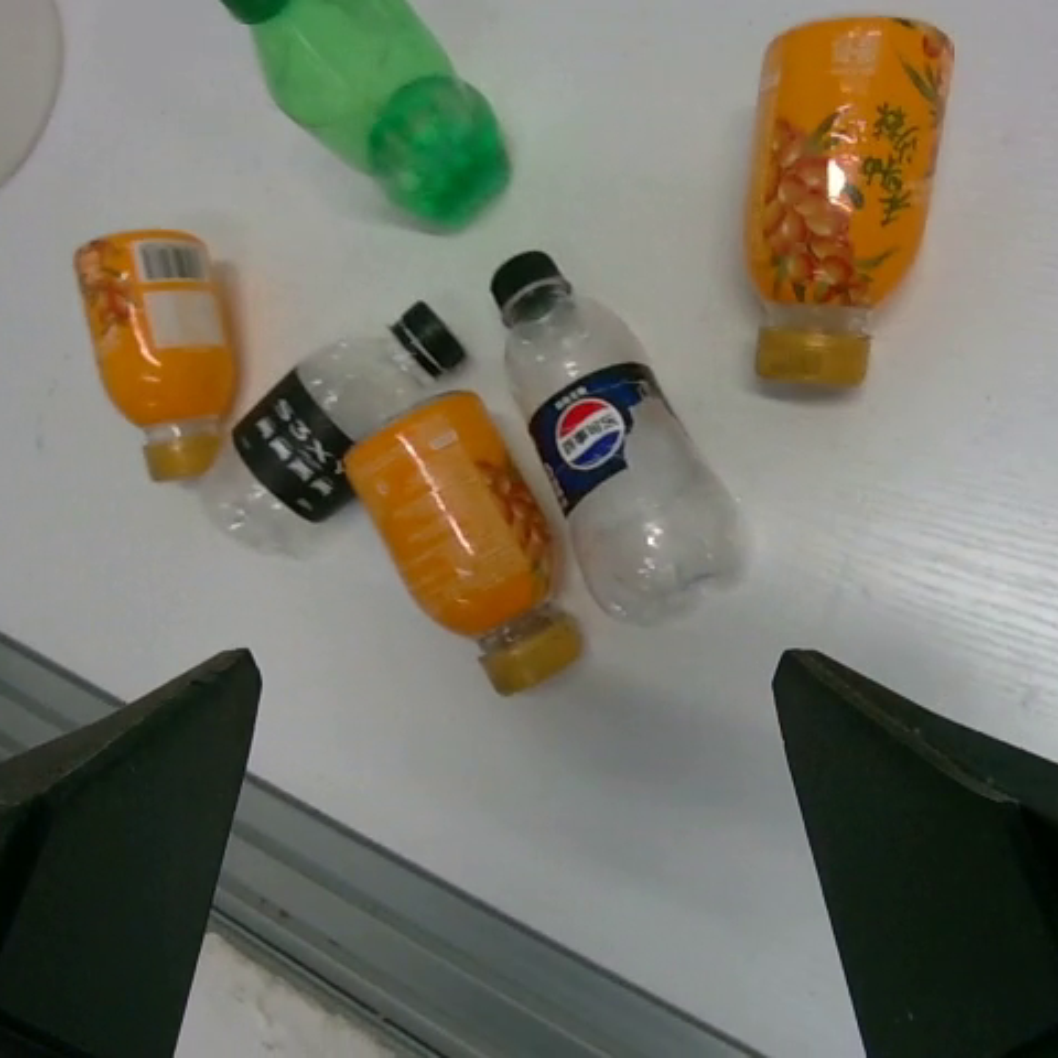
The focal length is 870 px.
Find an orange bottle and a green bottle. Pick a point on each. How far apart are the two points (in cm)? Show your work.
Orange bottle: pixel (854, 89), depth ≈ 27.5 cm
Green bottle: pixel (360, 71), depth ≈ 31.5 cm
Gap across the image ≈ 16.8 cm
Depth gap = 31.5 - 27.5 = 4.0 cm
Distance = √(gap across the image² + depth gap²) = √(16.8² + 4.0²) = 17.3 cm
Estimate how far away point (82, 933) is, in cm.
9.2
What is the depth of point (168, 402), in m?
0.419
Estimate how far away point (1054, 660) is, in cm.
29.9
